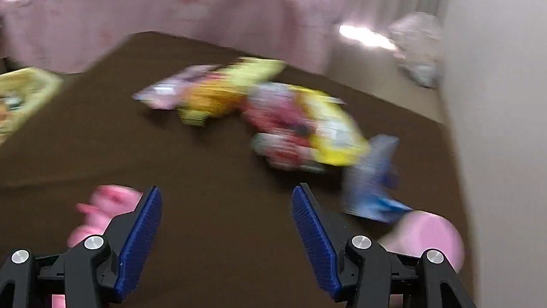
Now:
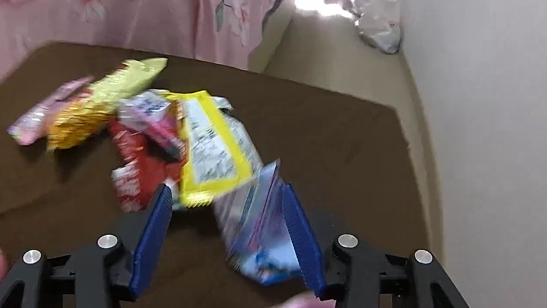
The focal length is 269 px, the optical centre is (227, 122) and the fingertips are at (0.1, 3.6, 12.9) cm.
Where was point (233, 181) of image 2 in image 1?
[358, 151]
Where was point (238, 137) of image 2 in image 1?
[352, 124]
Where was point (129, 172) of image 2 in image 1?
[279, 136]
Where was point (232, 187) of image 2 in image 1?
[359, 154]
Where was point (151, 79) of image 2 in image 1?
[275, 74]
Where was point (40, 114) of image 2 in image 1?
[174, 86]
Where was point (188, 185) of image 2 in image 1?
[325, 150]
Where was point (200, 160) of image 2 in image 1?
[328, 135]
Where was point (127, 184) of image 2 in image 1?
[281, 144]
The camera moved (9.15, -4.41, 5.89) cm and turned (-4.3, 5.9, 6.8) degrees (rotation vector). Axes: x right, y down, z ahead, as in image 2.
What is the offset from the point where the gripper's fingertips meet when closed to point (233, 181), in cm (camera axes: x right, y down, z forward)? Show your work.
In image 1: (358, 151)
Lens distortion: too large to triangulate
Depth ≈ 17.8 cm
Right of the camera = (x - centre x) × depth / focal length = (233 - 227) × 17.8 / 269 = 0.4 cm
Down from the camera = (y - centre y) × depth / focal length = (181 - 122) × 17.8 / 269 = 3.9 cm
Offset = (right, down, depth) - fingertips = (0.4, 3.9, 17.8) - (0.1, 3.6, 12.9) = (0.3, 0.3, 4.9) cm
Between the fingers? no
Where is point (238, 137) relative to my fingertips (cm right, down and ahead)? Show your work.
In image 1: (352, 124)
Lens distortion: too large to triangulate
Depth ≈ 21.1 cm
Right of the camera = (x - centre x) × depth / focal length = (238 - 227) × 21.1 / 269 = 0.9 cm
Down from the camera = (y - centre y) × depth / focal length = (137 - 122) × 21.1 / 269 = 1.2 cm
Offset = (right, down, depth) - fingertips = (0.9, 1.2, 21.1) - (0.1, 3.6, 12.9) = (0.8, -2.4, 8.2) cm
Between the fingers? no
